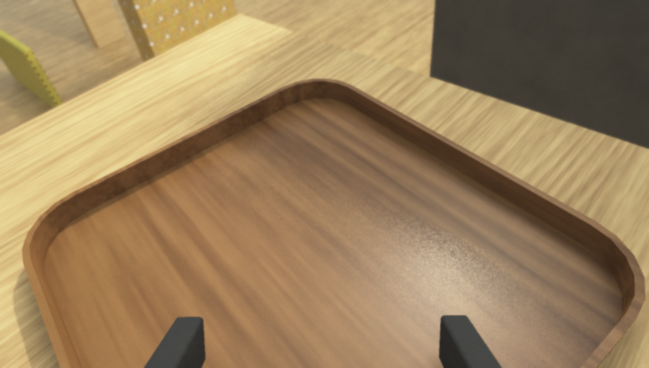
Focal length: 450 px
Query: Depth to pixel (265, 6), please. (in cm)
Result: That's 263.4 centimetres.
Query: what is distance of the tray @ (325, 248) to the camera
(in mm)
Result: It's 196 millimetres away.
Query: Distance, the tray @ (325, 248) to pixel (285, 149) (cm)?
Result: That's roughly 7.3 centimetres.
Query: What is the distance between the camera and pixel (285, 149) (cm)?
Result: Roughly 24.8 centimetres.
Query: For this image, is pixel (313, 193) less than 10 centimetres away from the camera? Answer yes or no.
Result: no
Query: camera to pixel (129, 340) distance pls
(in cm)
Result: Pixel (129, 340) sits about 17.4 centimetres away.
